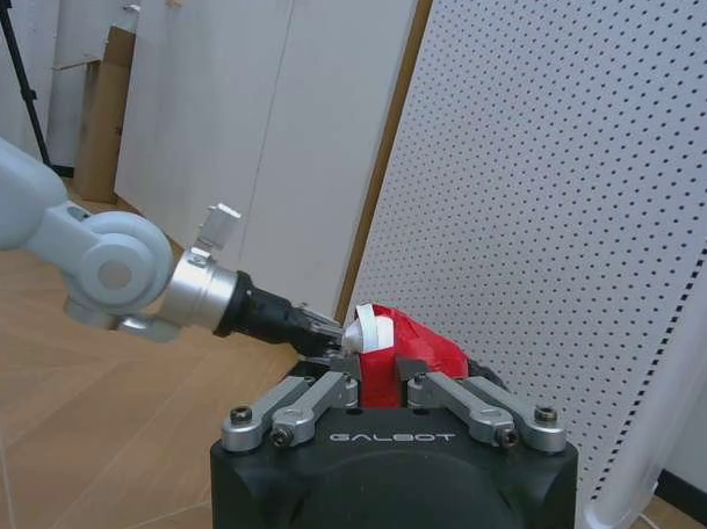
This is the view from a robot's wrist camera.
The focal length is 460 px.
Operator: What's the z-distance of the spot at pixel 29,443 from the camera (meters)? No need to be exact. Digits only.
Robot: 0.65
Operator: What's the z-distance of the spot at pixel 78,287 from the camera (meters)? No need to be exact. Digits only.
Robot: 0.39
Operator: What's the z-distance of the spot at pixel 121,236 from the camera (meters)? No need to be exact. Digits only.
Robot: 0.39
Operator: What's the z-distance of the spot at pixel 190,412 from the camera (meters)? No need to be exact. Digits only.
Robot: 0.82
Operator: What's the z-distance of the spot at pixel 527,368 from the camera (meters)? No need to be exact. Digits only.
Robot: 0.63
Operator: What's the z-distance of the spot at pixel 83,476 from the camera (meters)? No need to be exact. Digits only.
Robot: 0.62
